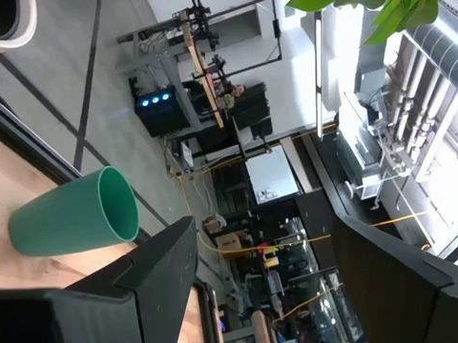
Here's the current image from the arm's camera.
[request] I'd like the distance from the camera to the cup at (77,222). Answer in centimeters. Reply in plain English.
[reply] The range from the camera to the cup at (77,222) is 28.0 centimeters.
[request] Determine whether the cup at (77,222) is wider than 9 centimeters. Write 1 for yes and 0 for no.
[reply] 0
